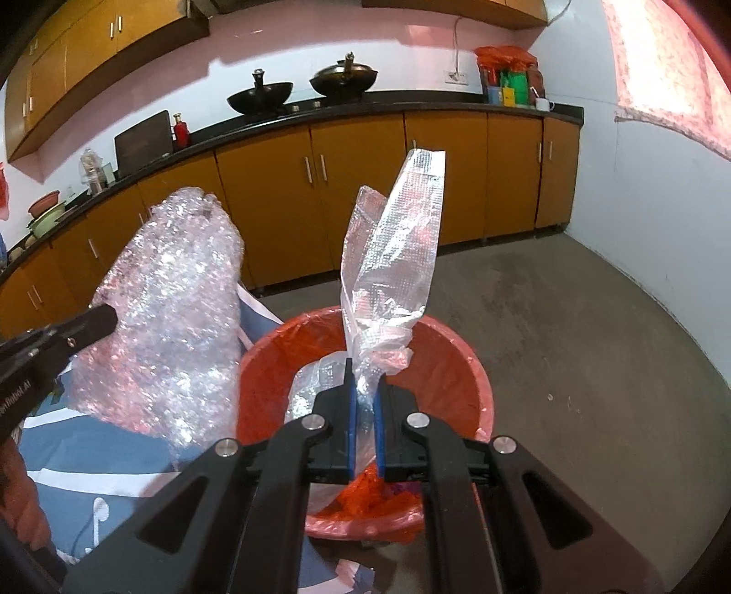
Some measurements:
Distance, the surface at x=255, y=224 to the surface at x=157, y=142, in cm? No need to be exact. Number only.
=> 94
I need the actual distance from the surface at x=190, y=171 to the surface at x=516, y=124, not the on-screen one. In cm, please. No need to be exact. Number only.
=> 146
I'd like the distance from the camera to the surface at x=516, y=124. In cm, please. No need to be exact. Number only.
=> 102
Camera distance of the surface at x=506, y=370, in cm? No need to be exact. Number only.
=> 80
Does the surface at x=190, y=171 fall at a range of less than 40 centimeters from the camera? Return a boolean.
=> false
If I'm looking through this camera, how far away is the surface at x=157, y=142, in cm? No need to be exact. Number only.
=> 109
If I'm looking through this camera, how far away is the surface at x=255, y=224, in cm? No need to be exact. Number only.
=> 106
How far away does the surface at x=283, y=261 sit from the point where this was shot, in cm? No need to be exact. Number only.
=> 119
